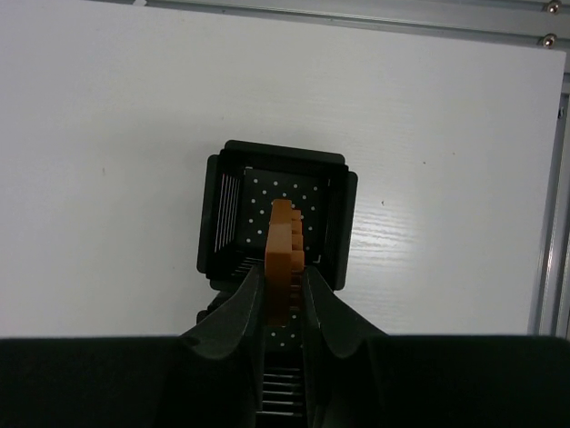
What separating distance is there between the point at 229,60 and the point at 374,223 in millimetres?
186

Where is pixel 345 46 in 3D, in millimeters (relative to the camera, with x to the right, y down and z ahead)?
(51, -141, 302)

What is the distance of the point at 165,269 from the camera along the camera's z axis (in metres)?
0.31

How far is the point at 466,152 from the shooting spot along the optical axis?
30.3cm

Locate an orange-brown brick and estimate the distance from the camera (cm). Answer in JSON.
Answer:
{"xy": [284, 241], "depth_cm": 14.2}

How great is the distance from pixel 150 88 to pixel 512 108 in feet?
1.01

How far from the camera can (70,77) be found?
307 millimetres

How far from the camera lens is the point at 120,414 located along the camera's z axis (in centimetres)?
3.2

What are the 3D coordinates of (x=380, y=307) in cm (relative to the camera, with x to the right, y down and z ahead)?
(8.3, 8.2, 30.9)

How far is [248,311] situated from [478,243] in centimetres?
27.5

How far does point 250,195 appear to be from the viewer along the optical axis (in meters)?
0.30

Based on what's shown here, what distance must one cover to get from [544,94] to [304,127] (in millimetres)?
206

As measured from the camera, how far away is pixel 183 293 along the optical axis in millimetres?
311

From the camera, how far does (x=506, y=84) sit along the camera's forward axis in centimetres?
30.0

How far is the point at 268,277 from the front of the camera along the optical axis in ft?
0.44
